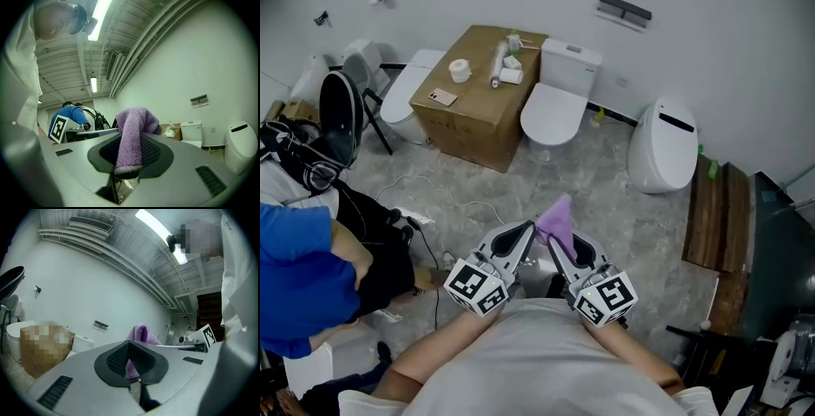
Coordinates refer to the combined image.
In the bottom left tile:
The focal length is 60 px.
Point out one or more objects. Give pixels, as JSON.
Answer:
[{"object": "purple cloth", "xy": [141, 332]}]

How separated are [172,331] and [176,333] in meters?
0.560

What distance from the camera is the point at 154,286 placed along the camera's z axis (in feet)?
5.488

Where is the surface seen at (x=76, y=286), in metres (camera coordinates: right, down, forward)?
(-1.101, -0.564, 0.993)

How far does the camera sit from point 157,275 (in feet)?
5.308

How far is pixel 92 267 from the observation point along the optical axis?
3.772 feet

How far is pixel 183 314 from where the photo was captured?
2.428 meters

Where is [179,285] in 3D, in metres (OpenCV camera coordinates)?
(1.614, -0.876, 1.548)

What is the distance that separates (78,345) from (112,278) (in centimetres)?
159.5

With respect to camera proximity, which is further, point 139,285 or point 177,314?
point 177,314

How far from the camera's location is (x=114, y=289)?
1.395 m

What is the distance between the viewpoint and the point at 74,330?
3.087 ft

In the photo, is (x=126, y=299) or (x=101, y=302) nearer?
(x=101, y=302)

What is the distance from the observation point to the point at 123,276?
1.538m

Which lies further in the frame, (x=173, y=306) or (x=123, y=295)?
(x=173, y=306)

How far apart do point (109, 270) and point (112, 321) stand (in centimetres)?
127.8

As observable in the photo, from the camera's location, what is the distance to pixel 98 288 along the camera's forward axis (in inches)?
47.88

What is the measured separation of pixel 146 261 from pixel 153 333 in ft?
7.328
